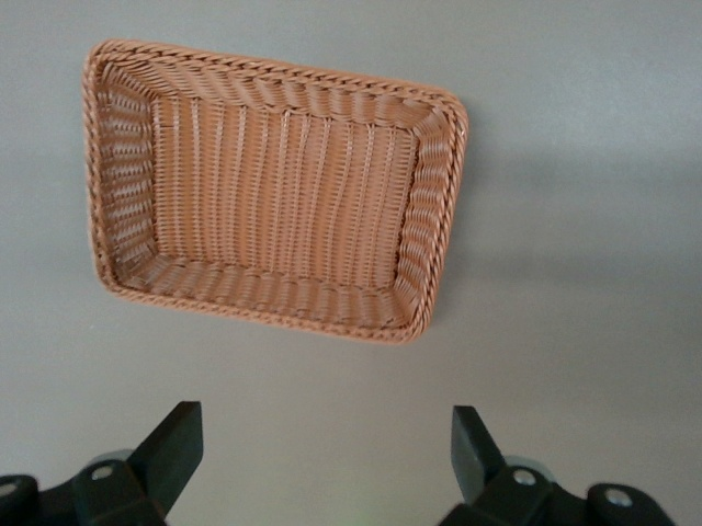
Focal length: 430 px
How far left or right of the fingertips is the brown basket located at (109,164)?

Left 22.7 cm

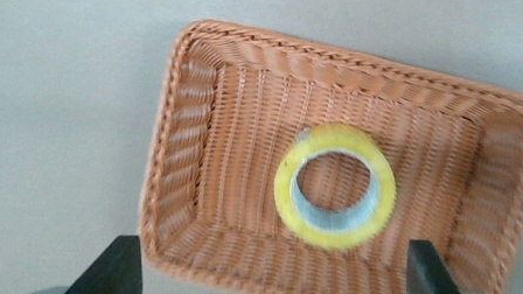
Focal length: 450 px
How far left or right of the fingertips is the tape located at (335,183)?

Right 4.3 cm

